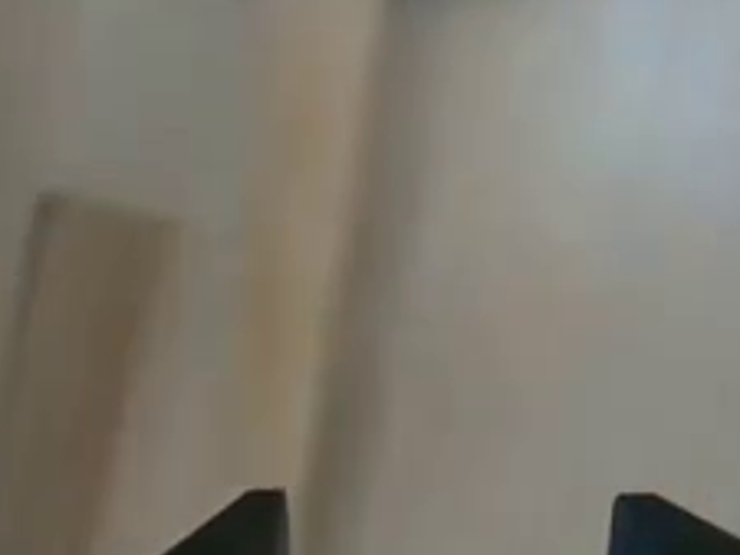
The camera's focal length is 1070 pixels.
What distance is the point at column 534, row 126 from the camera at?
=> Approx. 0.172 metres
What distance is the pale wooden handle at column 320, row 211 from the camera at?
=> Approx. 0.175 metres
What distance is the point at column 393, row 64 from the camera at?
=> Approx. 0.172 metres
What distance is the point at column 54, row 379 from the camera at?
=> Approx. 0.180 metres
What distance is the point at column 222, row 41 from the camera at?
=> Approx. 0.172 metres
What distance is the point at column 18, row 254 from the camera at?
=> Approx. 0.177 metres
